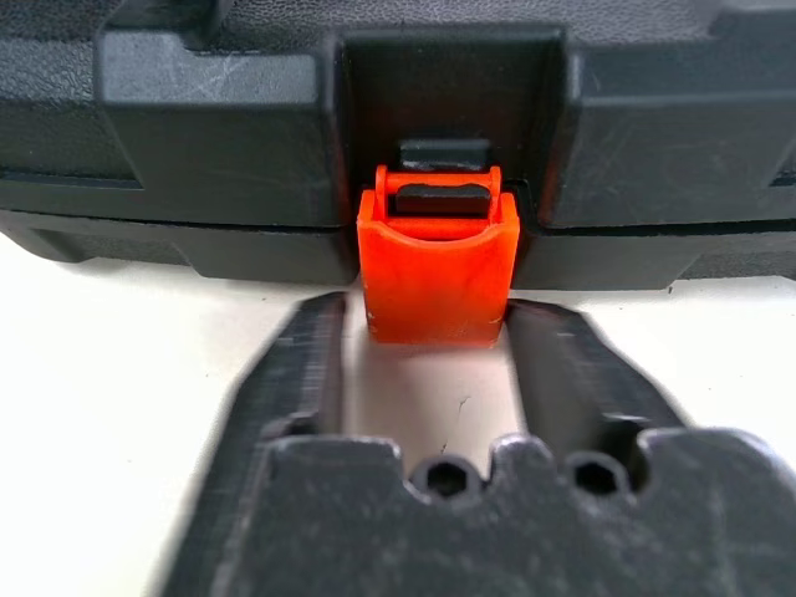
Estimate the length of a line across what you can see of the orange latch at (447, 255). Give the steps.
Actual span ≈ 2.6 cm
Opposite edges: (360, 254), (517, 257)
Span in pixels = √((517 - 360)² + (257 - 254)²) = 157 px
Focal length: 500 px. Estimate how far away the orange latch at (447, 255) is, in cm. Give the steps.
Distance from the camera = focal length × actual span / span in pixels = 500 × 2.6 / 157 = 8.3 cm
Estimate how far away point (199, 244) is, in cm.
10.0
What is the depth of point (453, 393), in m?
0.107
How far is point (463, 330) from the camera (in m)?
0.101
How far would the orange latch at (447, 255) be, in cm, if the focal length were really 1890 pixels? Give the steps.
Distance from the camera = focal length × actual span / span in pixels = 1890 × 2.6 / 157 = 31.3 cm
